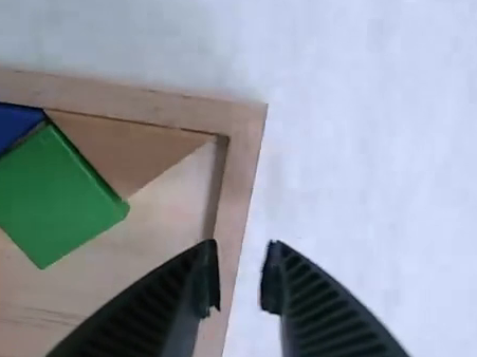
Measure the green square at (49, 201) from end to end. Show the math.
Physical span ≈ 3.6 cm
Edges: (7, 153), (85, 241)
Span in pixels = √((85 - 7)² + (241 - 153)²) = 118 px
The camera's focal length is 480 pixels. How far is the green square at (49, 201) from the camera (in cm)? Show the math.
Distance from the camera = focal length × physical span / span in pixels = 480 × 3.6 / 118 = 14.6 cm
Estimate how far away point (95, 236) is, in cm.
15.7
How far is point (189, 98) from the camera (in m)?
0.145
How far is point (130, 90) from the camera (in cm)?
14.3
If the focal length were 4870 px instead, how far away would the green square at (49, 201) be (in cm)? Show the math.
Distance from the camera = focal length × physical span / span in pixels = 4870 × 3.6 / 118 = 148.6 cm
